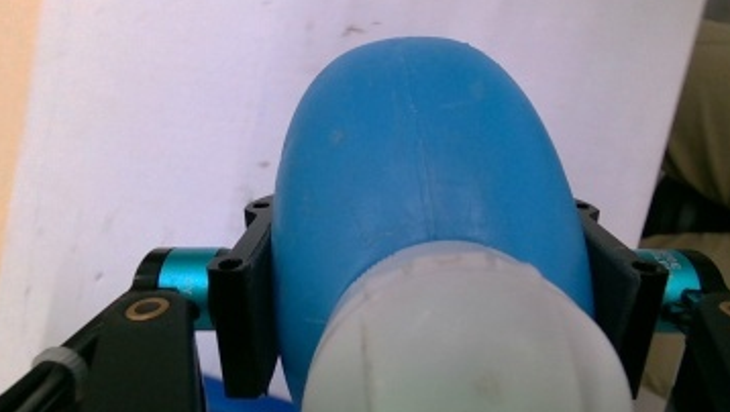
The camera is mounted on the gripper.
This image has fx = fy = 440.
Could you tell me how far apart the blue bottle at (425, 176) and the white sheet at (149, 125) really are (millimeters)? Roughly is fine. -> 341
Which one is more distant from the lens: the white sheet at (149, 125) or the blue bottle at (425, 176)? -> white sheet
Which is the more faraway one, pixel (561, 245) or pixel (266, 41)? -> pixel (266, 41)
